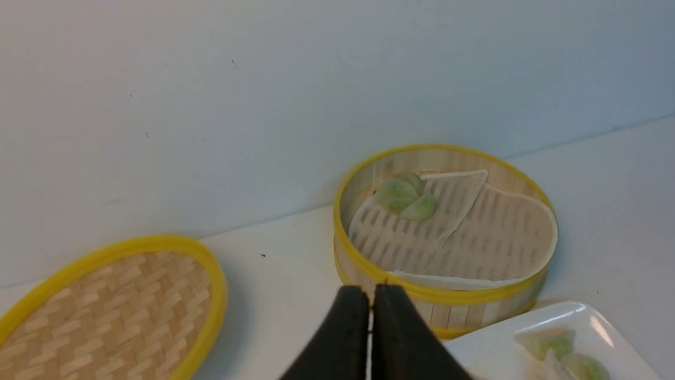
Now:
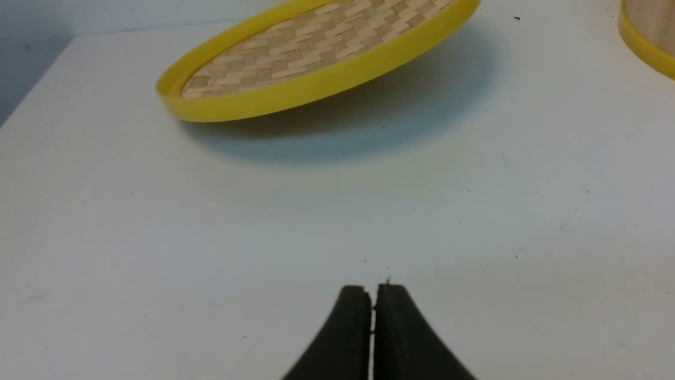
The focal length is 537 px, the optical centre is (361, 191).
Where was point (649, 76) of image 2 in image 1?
hidden
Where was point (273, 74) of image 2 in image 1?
[61, 368]
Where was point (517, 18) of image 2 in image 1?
[263, 256]
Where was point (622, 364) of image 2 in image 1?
out of view
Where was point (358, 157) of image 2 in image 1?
out of view
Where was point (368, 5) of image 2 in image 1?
[138, 273]
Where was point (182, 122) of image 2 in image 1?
out of view
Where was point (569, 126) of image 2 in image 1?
hidden
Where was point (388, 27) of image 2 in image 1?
[158, 309]
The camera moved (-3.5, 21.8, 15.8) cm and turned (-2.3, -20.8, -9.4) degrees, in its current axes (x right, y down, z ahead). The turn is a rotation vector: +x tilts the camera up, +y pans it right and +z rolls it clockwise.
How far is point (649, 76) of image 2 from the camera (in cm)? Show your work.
Same point in image 1: hidden, so can't triangulate
Depth ≈ 42.5 cm
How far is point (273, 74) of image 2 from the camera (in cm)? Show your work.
Same point in image 1: (61, 368)
Lens distortion: small
With the camera's turn undone = (61, 368) rotated by (2.3, 20.8, 9.4) degrees = (264, 294)
Disparity in y = 294 − 74 = 220 px
Pixels from centre = 294 − 191 = 103 px
Depth = (focal length × move down − pixels from centre × move ahead) / disparity = (537 × 21.8 − 103 × 15.8) / 220 = (11706.6 − 1627.4) / 220 = 10079.2 / 220 = 45.8 cm
